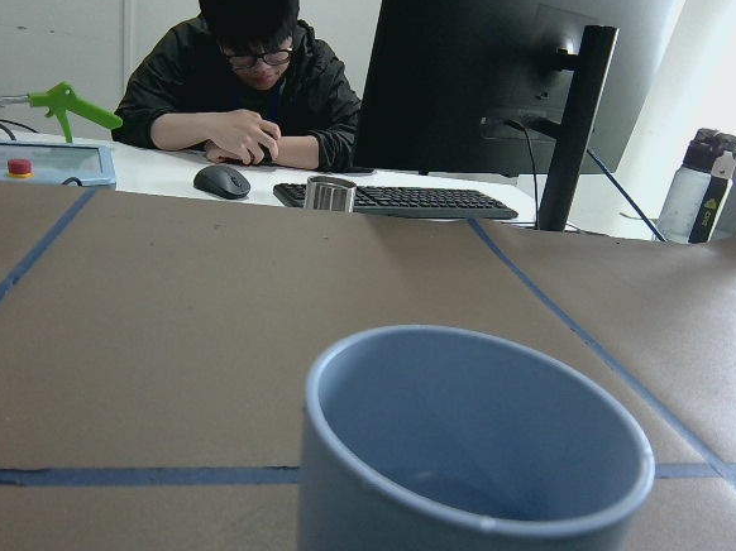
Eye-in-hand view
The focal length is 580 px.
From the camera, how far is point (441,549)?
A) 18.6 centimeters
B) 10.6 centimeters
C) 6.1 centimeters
B
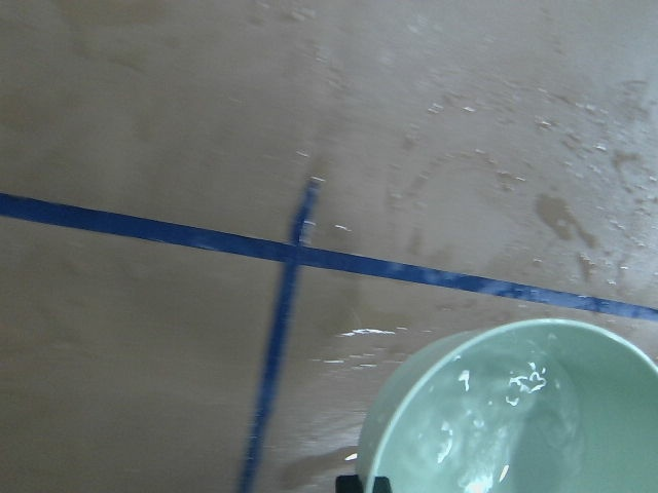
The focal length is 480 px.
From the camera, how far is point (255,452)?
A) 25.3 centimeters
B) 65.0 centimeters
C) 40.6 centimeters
A
